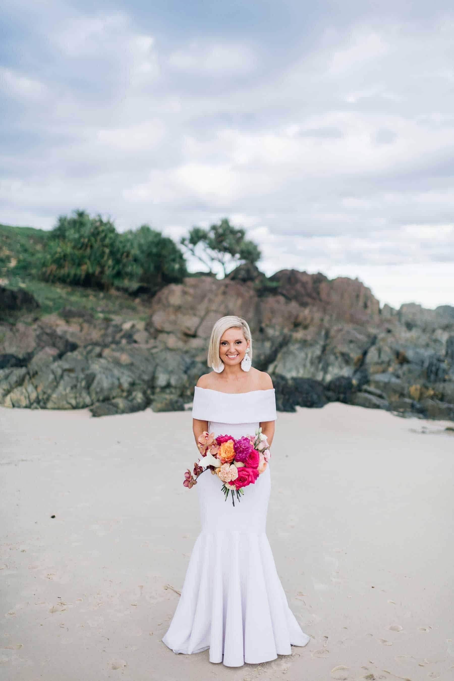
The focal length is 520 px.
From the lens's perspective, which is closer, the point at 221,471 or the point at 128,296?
the point at 221,471

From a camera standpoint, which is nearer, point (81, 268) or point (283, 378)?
point (283, 378)

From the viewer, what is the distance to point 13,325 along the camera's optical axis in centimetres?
2162

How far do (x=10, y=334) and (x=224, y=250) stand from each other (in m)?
25.0

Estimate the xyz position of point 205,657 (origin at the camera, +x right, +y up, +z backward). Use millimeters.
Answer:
(-149, -2208, -3648)

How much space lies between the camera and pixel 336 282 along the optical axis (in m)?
27.4

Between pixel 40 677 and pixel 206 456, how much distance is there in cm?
175

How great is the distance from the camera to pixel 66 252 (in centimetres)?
2938

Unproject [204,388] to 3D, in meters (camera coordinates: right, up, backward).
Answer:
(-0.16, -0.34, -3.76)

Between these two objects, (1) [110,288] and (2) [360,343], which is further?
(1) [110,288]

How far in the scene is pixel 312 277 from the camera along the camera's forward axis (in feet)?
93.1

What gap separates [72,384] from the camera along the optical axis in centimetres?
1279

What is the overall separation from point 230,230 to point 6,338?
25.5 metres

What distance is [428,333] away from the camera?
2388 cm

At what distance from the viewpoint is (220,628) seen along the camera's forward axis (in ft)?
11.7

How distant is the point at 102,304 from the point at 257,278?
888 centimetres

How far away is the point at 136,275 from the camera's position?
102 ft

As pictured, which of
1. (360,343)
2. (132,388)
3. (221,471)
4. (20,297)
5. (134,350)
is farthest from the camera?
(20,297)

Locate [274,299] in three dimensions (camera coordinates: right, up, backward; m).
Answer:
(2.23, 1.93, -24.56)

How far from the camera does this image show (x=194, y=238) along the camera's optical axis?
3862 cm

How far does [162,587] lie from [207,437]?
189cm

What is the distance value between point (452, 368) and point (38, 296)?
19354 millimetres

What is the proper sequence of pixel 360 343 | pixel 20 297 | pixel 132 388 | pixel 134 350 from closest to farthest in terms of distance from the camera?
pixel 132 388 → pixel 134 350 → pixel 360 343 → pixel 20 297
